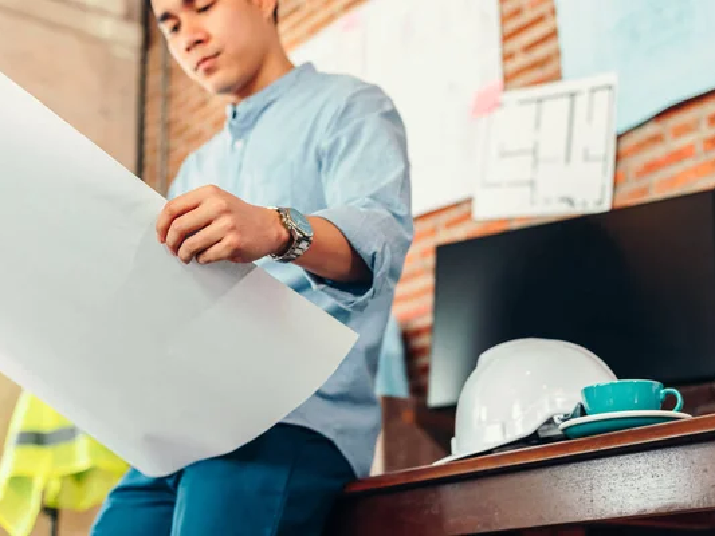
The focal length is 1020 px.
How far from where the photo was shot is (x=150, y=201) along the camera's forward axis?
891mm

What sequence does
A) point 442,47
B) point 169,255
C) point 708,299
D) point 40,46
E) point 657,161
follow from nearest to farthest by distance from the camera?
point 169,255 → point 708,299 → point 657,161 → point 442,47 → point 40,46

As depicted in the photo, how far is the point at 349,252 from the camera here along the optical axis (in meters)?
1.03

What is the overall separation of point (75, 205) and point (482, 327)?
1647mm

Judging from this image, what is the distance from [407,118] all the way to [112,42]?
1703 mm

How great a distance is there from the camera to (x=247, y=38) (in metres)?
1.40

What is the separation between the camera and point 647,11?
2508mm

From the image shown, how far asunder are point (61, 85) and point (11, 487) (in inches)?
76.0

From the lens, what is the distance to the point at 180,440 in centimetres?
111

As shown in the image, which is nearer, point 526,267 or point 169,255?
point 169,255

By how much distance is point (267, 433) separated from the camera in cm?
115

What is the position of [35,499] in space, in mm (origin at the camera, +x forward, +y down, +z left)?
(2560, 579, 806)

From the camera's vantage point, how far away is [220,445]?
1.11m

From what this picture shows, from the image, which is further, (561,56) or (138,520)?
(561,56)

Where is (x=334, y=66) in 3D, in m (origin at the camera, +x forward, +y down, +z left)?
(3.47, -0.68, 0.08)

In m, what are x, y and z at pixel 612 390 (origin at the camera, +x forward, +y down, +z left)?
(1.10, 0.13, -0.27)

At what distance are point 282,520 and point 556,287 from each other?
1303mm

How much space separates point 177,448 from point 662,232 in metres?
1.38

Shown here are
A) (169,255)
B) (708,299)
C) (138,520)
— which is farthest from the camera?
(708,299)

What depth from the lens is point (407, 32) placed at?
3.22 meters

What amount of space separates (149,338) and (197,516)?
0.25 metres

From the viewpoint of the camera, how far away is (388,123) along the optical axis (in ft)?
4.11

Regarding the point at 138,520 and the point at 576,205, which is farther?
the point at 576,205
